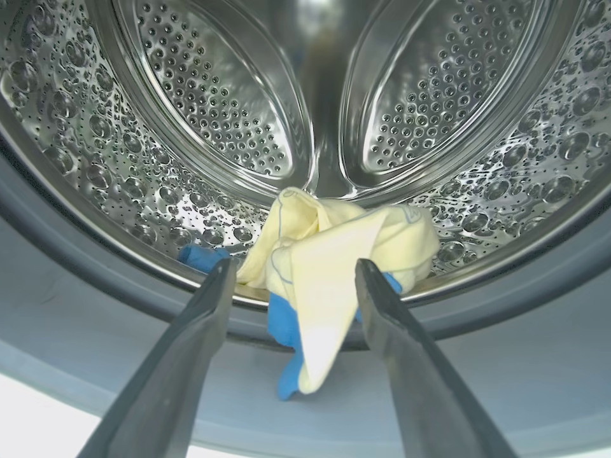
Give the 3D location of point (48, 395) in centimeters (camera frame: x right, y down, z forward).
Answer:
(-11.8, 7.7, 13.5)

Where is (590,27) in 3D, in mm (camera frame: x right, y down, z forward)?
(230, -162, 242)

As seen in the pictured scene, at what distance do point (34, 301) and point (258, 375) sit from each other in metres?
0.127

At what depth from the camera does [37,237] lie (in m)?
0.181

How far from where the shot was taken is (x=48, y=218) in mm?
188

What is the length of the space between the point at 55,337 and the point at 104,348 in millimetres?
24

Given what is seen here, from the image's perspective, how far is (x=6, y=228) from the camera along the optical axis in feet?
0.533

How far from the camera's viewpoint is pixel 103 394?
0.145 metres

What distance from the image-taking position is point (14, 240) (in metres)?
0.164

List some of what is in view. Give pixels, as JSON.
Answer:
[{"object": "drum", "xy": [217, 114]}]

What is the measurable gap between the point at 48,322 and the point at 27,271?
34 millimetres

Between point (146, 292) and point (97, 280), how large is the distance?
31 mm

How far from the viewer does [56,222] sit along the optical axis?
192 mm

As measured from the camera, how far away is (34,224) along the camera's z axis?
181mm

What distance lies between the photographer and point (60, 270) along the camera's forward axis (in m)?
0.181
